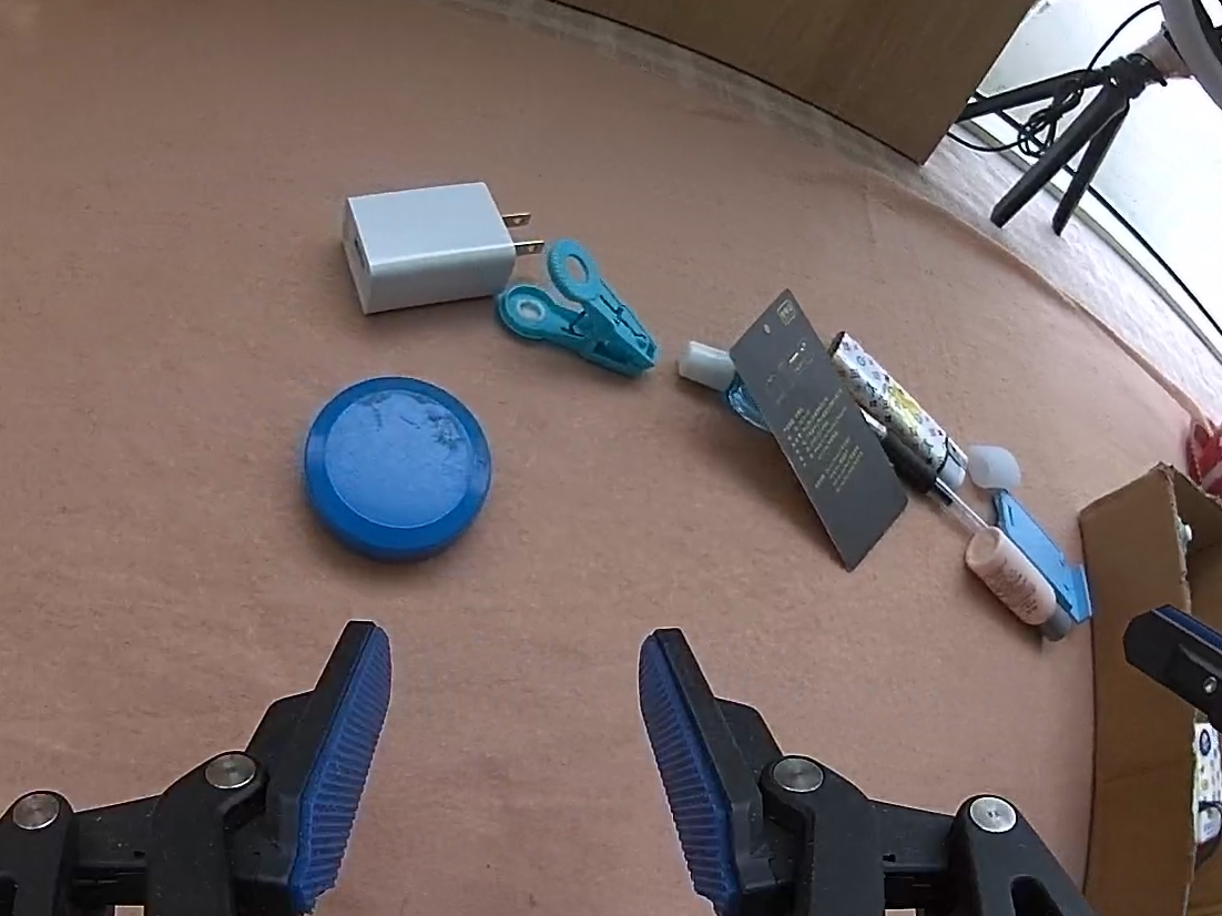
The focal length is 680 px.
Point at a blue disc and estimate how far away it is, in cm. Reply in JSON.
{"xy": [399, 468], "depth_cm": 17.4}
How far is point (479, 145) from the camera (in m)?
0.25
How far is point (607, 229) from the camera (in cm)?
25.0
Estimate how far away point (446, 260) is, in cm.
19.5
